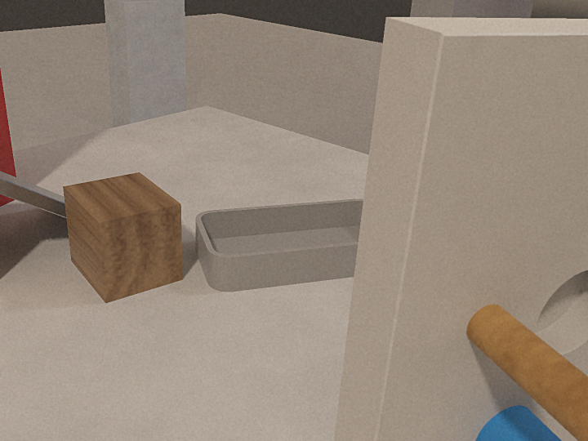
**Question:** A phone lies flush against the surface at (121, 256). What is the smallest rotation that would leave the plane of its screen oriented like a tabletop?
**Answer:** about 90°

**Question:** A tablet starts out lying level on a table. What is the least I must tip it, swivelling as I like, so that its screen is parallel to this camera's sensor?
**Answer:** about 64°

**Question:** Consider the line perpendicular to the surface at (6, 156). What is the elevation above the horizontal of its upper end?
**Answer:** about 0°

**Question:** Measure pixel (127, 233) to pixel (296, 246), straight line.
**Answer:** about 0.104 m

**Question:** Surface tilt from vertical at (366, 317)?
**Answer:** about 0°

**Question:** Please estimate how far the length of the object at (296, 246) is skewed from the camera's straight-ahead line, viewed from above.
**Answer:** about 70°

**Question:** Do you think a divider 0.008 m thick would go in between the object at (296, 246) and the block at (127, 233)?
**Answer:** yep

